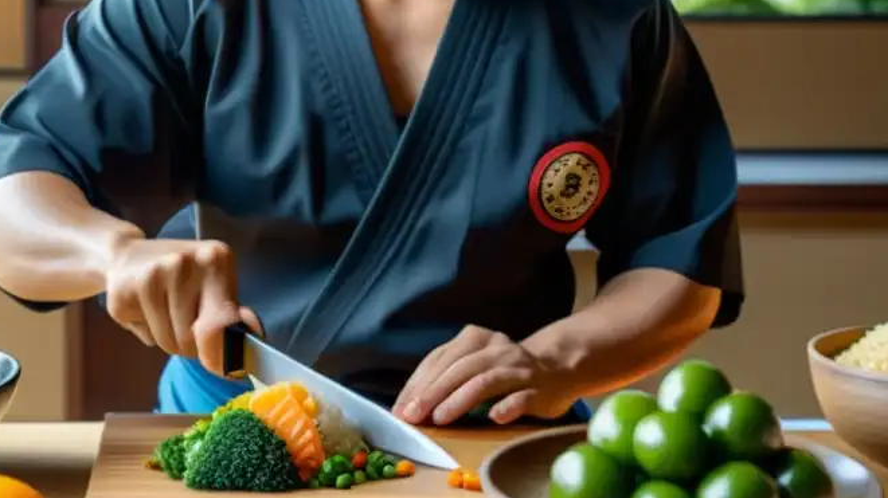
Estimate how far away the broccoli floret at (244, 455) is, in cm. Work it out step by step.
Edge pixels: (183, 479), (301, 479)
Actual size ≈ 10.2 cm
Size in pixels = 301 − 183 = 118 px
Focal length ≈ 1680 px
Depth = focal length × actual size / size in pixels = 1680 × 10.2 / 118 = 145.2 cm
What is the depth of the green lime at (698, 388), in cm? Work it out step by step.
Edge pixels: (666, 411), (716, 366)
Actual size ≈ 5.2 cm
Size in pixels = √((716 − 666)² + (411 − 366)²) = 67 px
Depth = focal length × actual size / size in pixels = 1680 × 5.2 / 67 = 130.4 cm
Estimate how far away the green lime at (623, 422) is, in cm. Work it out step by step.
Edge pixels: (642, 390), (615, 460)
Actual size ≈ 5.7 cm
Size in pixels = √((642 − 615)² + (460 − 390)²) = 75 px
Depth = focal length × actual size / size in pixels = 1680 × 5.7 / 75 = 127.7 cm
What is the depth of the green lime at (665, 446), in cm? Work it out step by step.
Edge pixels: (669, 411), (669, 481)
Actual size ≈ 5.2 cm
Size in pixels = 481 − 411 = 70 px
Depth = focal length × actual size / size in pixels = 1680 × 5.2 / 70 = 124.8 cm
